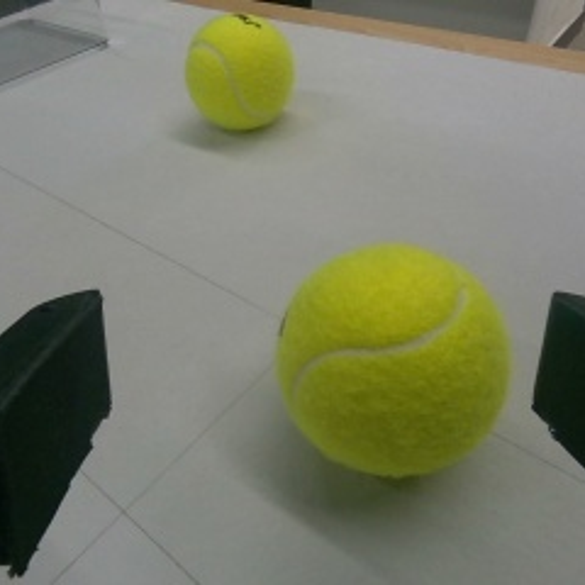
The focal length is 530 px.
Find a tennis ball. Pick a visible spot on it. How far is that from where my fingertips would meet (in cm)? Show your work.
Where the fingertips would meet: at (314, 323), depth ~ 11.2 cm
Tennis ball: at (393, 349), depth ~ 12.8 cm
Ahead = object depth - fingertip depth = 12.8 - 11.2 = 1.6 cm
Right of the fingertips ~ 2.1 cm
Down from the fingertips ~ 0.7 cm
Straight-line distance = sqrt(ahead**2 + right**2 + down**2) = sqrt(1.6**2 + 2.1**2 + 0.7**2) = 2.7 cm
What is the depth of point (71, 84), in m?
0.423
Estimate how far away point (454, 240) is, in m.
0.247
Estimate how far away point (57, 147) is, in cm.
34.8
